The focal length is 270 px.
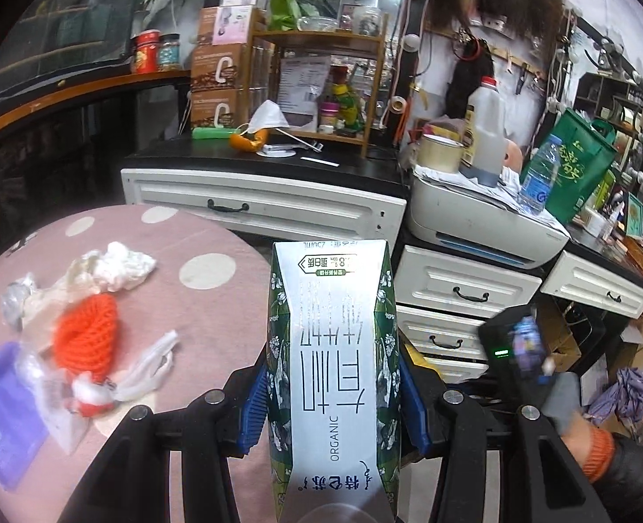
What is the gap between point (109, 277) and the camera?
0.764 ft

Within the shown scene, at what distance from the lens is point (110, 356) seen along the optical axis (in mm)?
175

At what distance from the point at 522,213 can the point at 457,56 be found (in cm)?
57.4

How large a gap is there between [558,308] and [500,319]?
109.2cm

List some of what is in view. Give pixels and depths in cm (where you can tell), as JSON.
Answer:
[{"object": "orange foam net", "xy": [87, 333]}, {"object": "printer", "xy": [481, 227], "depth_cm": 49.8}, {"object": "pink dotted table", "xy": [211, 298], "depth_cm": 27.3}, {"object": "purple wrapper", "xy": [2, 404]}]

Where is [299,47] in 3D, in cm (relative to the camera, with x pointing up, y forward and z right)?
(62.8, 61.3, -7.3)

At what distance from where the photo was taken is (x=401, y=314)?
0.699 metres

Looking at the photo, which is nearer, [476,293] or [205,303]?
[205,303]

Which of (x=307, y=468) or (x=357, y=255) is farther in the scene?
(x=357, y=255)

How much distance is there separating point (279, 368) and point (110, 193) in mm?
1449

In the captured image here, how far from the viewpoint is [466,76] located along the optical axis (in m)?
0.605

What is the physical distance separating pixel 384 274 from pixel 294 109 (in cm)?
71.1

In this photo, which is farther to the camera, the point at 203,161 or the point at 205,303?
the point at 203,161

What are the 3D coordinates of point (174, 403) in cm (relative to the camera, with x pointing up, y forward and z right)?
(-11.1, 17.4, -12.0)

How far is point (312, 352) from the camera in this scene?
0.280 ft

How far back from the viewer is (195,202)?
0.619 m

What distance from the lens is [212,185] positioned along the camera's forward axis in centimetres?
59.0

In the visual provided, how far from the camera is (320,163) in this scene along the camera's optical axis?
574 millimetres
